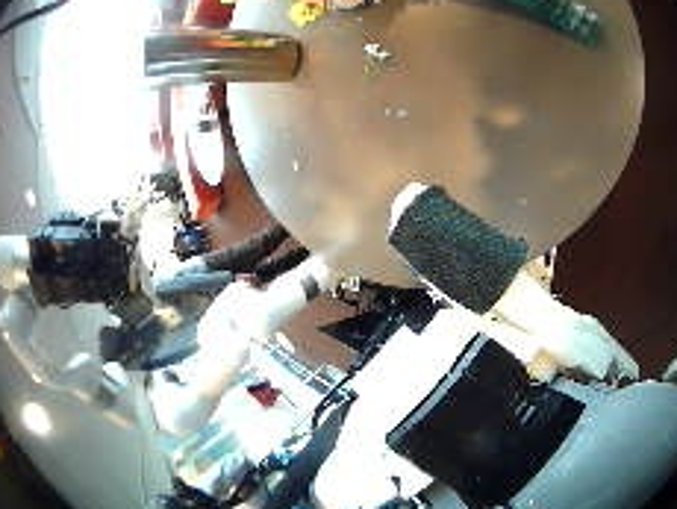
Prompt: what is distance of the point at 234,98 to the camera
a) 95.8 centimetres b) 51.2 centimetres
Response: b) 51.2 centimetres

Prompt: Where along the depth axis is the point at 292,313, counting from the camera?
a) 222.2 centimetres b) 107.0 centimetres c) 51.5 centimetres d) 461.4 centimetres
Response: c) 51.5 centimetres

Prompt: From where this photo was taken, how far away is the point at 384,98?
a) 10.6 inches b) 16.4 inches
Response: a) 10.6 inches

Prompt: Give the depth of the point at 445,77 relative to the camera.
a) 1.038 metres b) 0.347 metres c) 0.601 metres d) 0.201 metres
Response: d) 0.201 metres

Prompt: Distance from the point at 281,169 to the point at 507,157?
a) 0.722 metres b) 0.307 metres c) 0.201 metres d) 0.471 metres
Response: d) 0.471 metres

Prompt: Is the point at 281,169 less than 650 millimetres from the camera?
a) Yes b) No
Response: a) Yes

